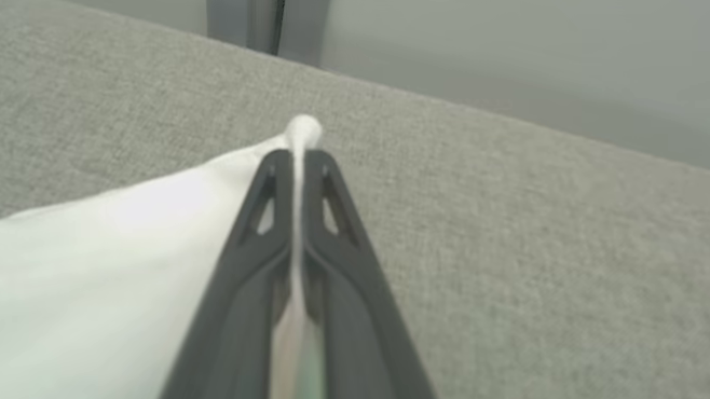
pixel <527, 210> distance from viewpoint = 0.165 m
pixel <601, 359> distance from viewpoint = 0.147 m
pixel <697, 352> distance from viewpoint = 0.156 m
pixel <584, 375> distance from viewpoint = 0.143 m
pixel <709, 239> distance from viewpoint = 0.175 m
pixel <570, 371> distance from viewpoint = 0.143 m
